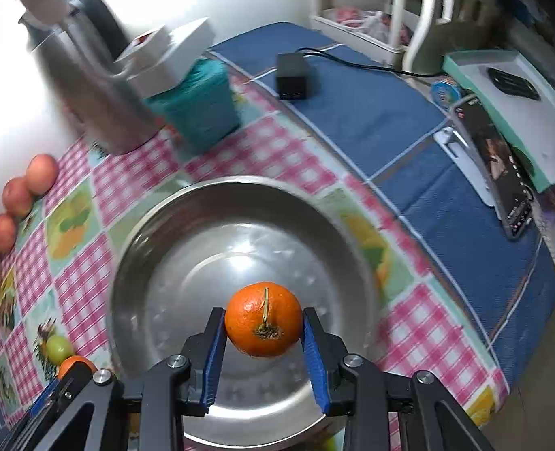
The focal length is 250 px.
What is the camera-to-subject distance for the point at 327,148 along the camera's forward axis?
260 mm

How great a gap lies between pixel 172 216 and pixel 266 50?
1.105 ft

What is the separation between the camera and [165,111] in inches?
7.95

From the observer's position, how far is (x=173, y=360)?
7.0 cm

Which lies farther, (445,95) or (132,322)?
(445,95)

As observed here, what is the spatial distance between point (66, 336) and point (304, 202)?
32.8 centimetres

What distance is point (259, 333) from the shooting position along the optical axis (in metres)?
0.095

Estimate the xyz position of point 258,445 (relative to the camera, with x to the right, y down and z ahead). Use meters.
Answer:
(-0.012, 0.165, 0.133)

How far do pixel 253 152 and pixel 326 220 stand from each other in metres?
0.124

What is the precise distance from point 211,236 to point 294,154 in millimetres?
123

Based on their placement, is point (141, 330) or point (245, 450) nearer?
point (245, 450)

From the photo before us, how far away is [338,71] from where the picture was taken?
12.35 inches

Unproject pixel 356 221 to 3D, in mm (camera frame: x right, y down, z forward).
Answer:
(74, -5, 226)

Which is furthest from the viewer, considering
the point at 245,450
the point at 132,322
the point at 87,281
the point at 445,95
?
the point at 445,95

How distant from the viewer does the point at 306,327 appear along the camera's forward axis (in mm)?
104

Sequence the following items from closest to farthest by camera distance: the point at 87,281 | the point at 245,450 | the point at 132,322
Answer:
the point at 245,450 < the point at 132,322 < the point at 87,281

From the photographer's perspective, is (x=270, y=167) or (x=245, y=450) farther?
(x=270, y=167)

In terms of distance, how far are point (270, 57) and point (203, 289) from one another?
365 mm

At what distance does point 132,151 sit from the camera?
0.298 meters

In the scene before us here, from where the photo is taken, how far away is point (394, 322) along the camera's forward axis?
18.8 cm

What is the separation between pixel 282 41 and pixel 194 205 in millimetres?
361

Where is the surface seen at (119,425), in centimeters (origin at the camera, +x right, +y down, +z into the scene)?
(-4.7, 5.9, 4.5)

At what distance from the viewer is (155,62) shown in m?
0.162
